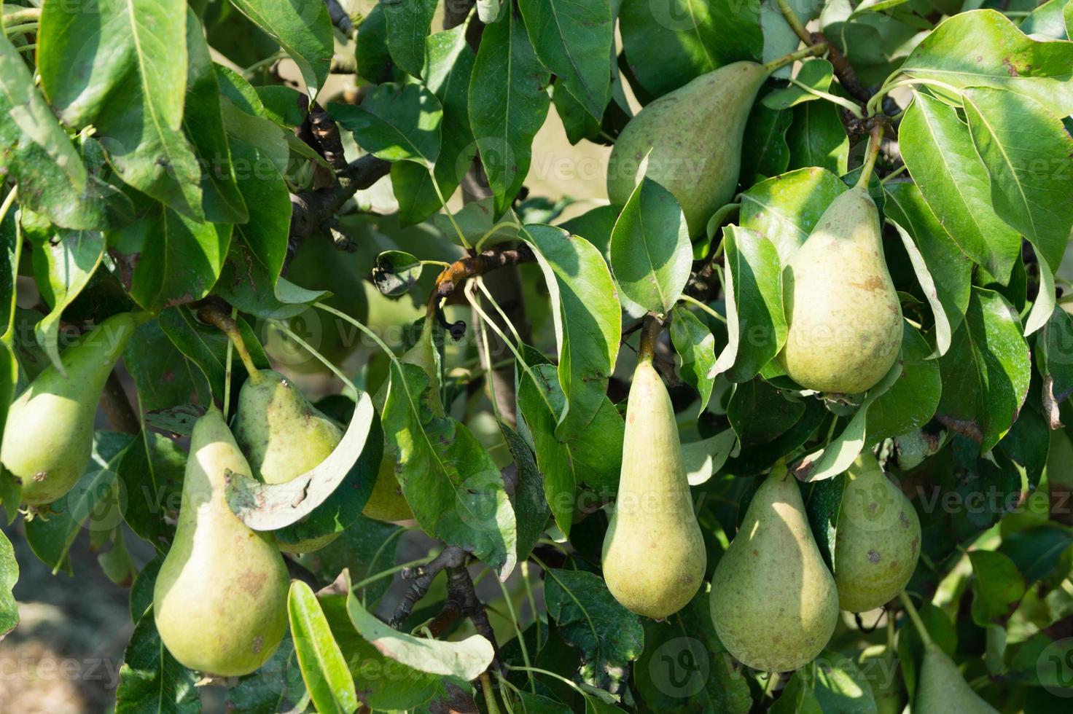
depth from camera for the pear @ (219,568)
In centimeters, please. Answer: Depth: 62.1 centimetres.
Tell me if the pear stem @ (232,334) is nearer to the camera than 27 centimetres. Answer: no
When you look at this picture and think about how far things are from the camera, which would you say is nearer, the surface at (102,40) or the surface at (574,72)? Answer: Pretty sure it's the surface at (102,40).
What's the length of the vector from the pear stem @ (232,334) to the surface at (102,40) (centimeters)? Answer: Around 14.7 centimetres, point to point.
From the camera's point of view, is the green leaf @ (208,131) more than 110 centimetres away? Answer: no
distance camera the surface at (282,427)
In centimeters, please. Answer: About 66.4 centimetres.
